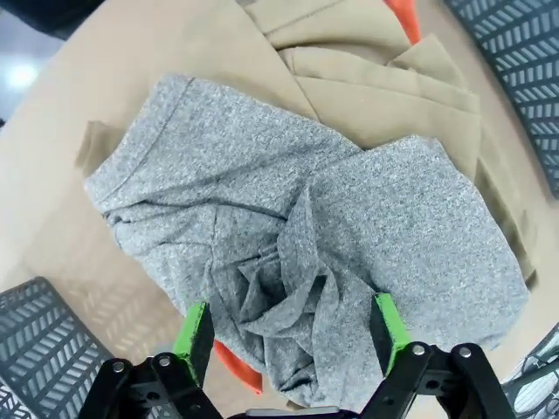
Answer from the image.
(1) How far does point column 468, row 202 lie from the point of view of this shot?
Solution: 12.7 cm
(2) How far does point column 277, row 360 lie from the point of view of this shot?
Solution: 15.9 cm
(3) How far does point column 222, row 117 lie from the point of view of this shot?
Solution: 12.4 cm
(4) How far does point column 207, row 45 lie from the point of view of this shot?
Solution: 13.3 cm
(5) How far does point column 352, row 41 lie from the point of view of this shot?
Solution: 12.5 cm
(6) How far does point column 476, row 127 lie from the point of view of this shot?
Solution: 12.4 cm
